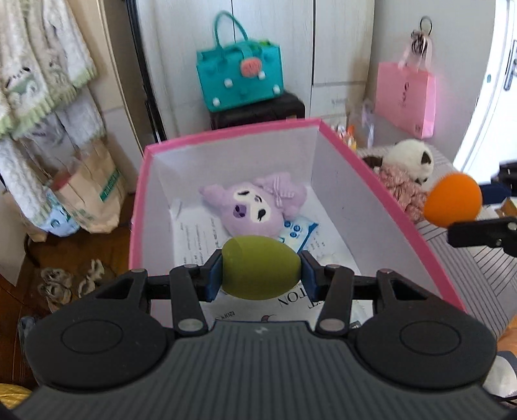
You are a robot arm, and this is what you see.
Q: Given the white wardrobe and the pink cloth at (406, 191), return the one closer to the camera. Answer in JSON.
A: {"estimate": "pink cloth"}
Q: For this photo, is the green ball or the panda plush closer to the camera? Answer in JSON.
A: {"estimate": "green ball"}
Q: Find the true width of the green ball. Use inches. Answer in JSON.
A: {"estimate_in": 1.7}
